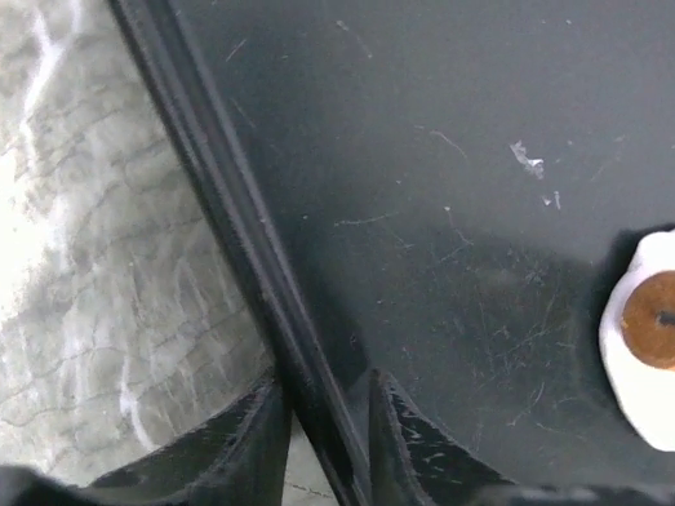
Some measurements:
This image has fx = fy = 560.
| gripper lateral delta to the black rectangular tray @ x=454, y=131 (inches; count right as positive) | 1.3 |
| lateral correction for the flat white dough @ x=674, y=413 | right |
| the flat white dough @ x=674, y=413 depth along approach from the fingertips (inches) | 0.9 |
